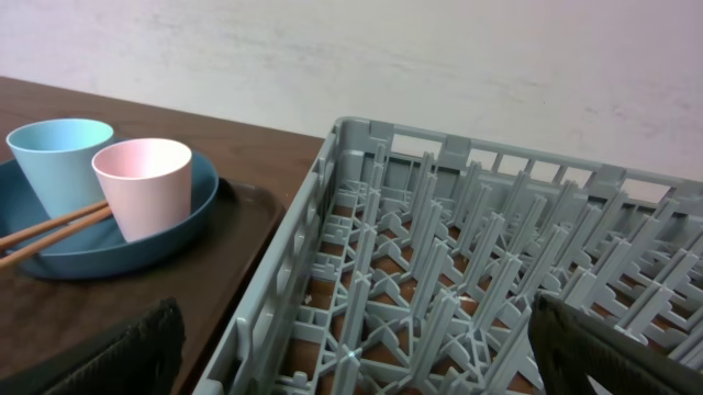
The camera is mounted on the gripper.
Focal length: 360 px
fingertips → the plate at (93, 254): 245 millimetres
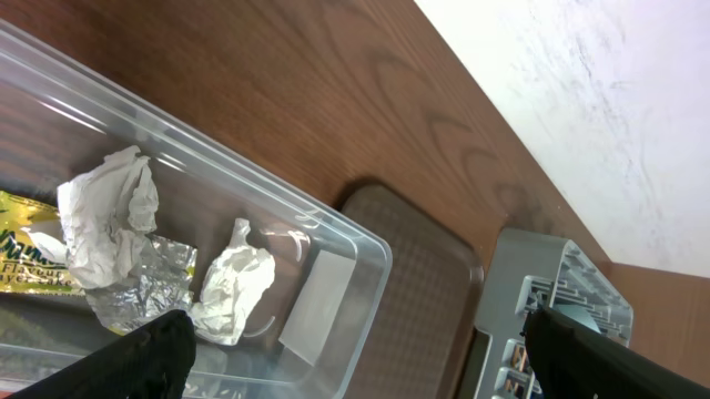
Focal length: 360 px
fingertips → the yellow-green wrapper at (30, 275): 231 millimetres
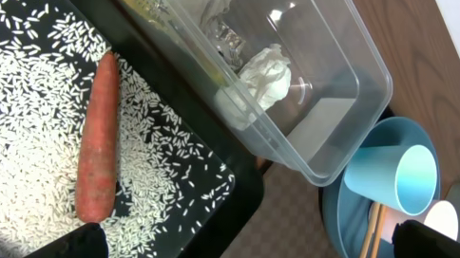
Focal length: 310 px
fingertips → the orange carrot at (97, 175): 171 millimetres
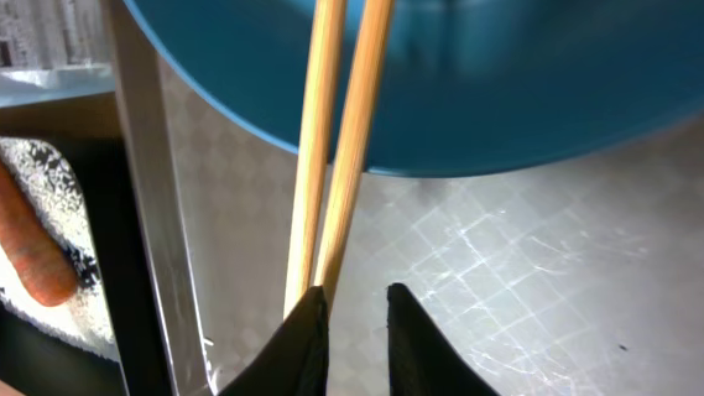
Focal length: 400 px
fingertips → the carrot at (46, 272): 262 millimetres
